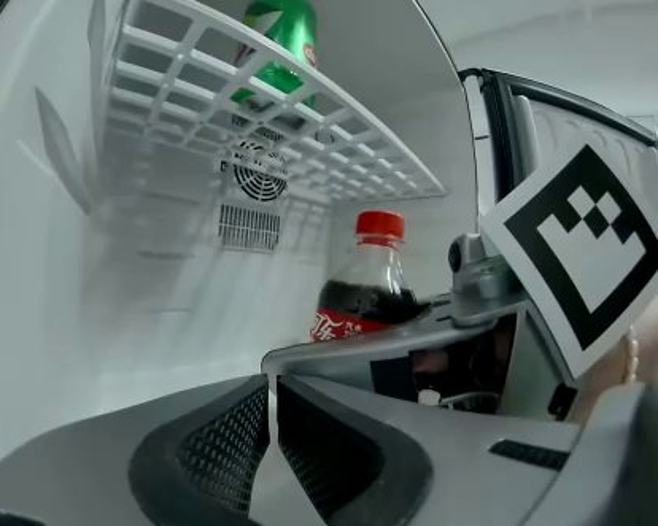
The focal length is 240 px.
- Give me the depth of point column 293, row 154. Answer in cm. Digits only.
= 21.6
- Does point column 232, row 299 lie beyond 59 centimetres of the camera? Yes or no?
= no
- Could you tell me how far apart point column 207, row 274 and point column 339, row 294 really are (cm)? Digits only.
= 17.7
